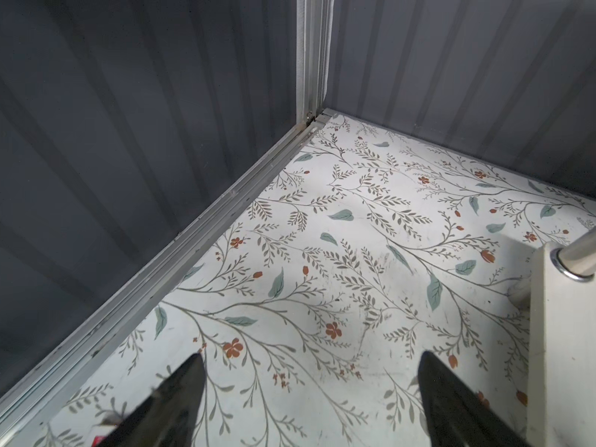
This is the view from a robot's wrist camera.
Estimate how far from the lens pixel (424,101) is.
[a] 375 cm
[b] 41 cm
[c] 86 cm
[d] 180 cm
[b] 41 cm
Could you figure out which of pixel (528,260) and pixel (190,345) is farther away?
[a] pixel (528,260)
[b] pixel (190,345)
[a] pixel (528,260)
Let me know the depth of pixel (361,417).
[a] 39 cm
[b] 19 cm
[b] 19 cm
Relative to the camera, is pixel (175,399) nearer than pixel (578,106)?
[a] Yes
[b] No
[a] Yes
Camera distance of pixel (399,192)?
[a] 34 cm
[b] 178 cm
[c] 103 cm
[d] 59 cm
[a] 34 cm
